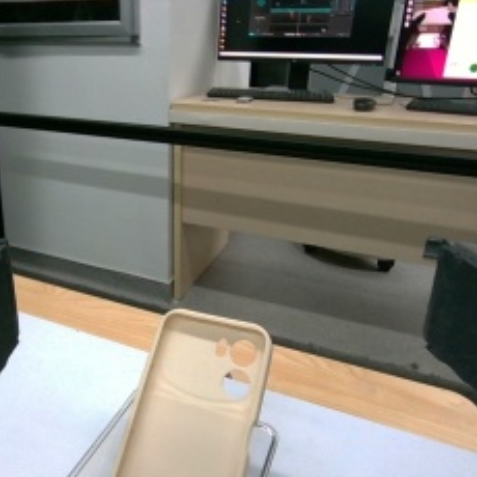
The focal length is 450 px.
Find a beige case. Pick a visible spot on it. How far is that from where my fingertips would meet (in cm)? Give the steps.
Where the fingertips would meet: pixel (215, 253), depth ≈ 11.2 cm
Beige case: pixel (204, 380), depth ≈ 30.1 cm
Ahead = object depth - fingertip depth = 30.1 - 11.2 = 18.9 cm
Right of the fingertips ≈ 0.8 cm
Down from the fingertips ≈ 9.6 cm
Total distance = √(ahead² + right² + down²) = √(18.9² + 0.8² + 9.6²) = 21.2 cm
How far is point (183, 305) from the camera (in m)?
1.69
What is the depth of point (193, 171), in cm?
152.1
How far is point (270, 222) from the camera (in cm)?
147.5
